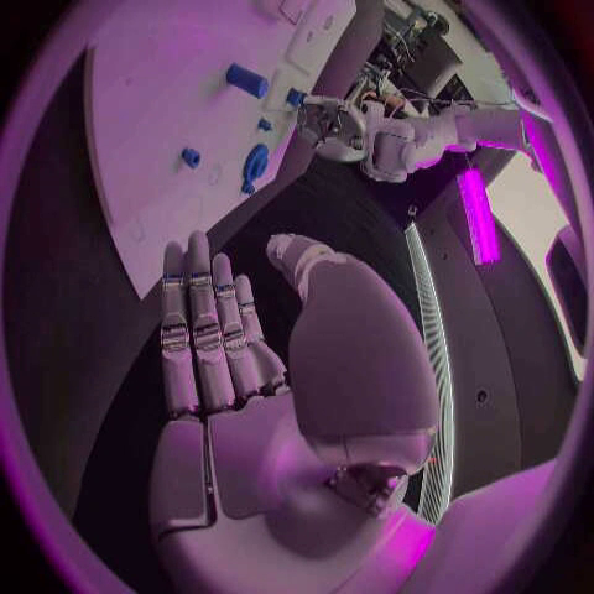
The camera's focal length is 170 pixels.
> Depth-wise, which is further back, the surface at (239, 113) or the surface at (292, 113)?
the surface at (292, 113)
> Tell me the distance between the surface at (214, 152) and the surface at (292, 113). Round it.
21 centimeters
> Estimate the extra distance from the camera to the surface at (264, 133) compared with the surface at (214, 152). Round it.
7 centimeters
> Not the pixel distance, the real one: how far is the surface at (229, 178) from the surface at (260, 154)? Round it.
7 centimeters
> The surface at (229, 178) — depth? Round it.
22 centimeters
> Camera-to-surface at (238, 119) range? Round it.
15 centimeters
